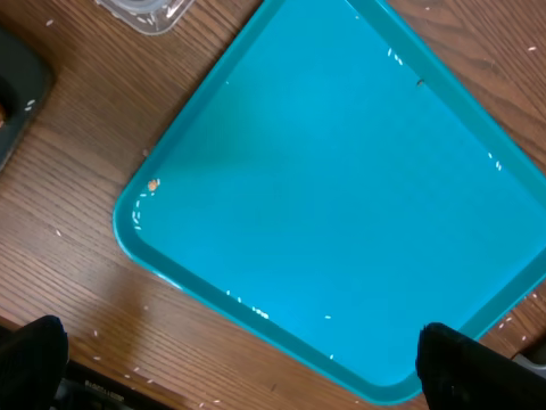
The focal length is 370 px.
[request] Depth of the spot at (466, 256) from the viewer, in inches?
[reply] Approximately 16 inches.
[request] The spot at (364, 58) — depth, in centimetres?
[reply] The depth is 32 centimetres.
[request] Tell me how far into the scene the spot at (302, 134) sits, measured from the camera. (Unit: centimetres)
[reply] That's 33 centimetres.
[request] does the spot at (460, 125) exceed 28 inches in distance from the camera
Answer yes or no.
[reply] no
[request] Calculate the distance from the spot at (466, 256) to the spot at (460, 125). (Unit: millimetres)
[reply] ~146 millimetres
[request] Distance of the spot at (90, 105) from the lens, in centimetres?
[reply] Close to 29 centimetres.
